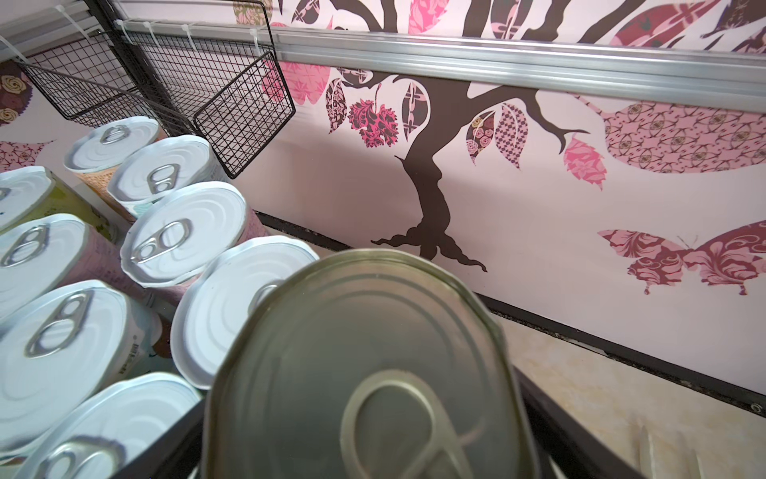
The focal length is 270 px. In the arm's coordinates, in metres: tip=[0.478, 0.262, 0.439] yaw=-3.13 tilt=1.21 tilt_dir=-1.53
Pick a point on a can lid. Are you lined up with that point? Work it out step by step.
Can lid: pixel (248, 270)
Spot straight below the gripper: (371, 390)
Gap right in the image ≈ -0.064 m
Gap up in the image ≈ 0.055 m
Image right, in the arm's axes = (cos(yaw), sin(yaw)) = (cos(-3.13), sin(-3.13)) = (-1.000, -0.012)
Image up, in the arm's axes = (-sin(yaw), cos(yaw)) = (0.012, -1.000)
Move = gap right · image right + gap up · image up = -0.064 · (-1.000, -0.012) + 0.055 · (0.012, -1.000) = (0.065, -0.054) m
Goal = tip + move = (0.478, 0.262) + (0.065, -0.054) = (0.543, 0.208) m
Length of the move = √(0.065² + (-0.054)²) = 0.085 m
Lined up (within 0.02 m)? 0.085 ≥ 0.02, so no
